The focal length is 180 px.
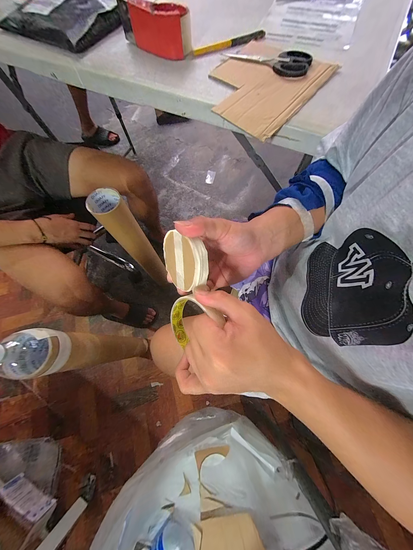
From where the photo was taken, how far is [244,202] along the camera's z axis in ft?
3.927

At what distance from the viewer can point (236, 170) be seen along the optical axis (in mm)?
1329

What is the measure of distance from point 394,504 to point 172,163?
1.665 m

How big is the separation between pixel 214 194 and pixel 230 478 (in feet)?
4.267

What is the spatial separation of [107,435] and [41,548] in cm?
30.1

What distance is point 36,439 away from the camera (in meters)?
0.798

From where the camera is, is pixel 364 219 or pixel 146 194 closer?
pixel 364 219

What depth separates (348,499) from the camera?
0.294 metres

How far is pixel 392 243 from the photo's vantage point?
179 millimetres

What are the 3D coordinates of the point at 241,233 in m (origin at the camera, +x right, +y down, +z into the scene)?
(0.041, -0.049, 0.214)

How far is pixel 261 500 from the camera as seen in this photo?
15.16 inches

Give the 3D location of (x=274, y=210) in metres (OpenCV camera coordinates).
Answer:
(0.098, -0.093, 0.262)

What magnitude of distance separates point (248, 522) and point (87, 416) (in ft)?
2.602

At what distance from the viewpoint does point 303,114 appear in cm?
32.0

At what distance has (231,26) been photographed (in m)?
0.461

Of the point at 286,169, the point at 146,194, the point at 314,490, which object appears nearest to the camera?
the point at 314,490

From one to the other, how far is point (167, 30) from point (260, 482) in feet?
3.199

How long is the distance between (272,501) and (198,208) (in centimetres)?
125.7

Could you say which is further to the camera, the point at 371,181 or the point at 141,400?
the point at 141,400

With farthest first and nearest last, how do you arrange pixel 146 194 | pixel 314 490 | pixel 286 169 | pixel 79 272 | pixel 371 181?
pixel 286 169
pixel 146 194
pixel 79 272
pixel 314 490
pixel 371 181

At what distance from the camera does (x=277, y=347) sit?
6.79 inches

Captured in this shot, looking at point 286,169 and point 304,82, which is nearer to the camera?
point 304,82

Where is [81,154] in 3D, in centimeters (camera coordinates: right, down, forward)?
(-36.5, -35.2, 53.0)
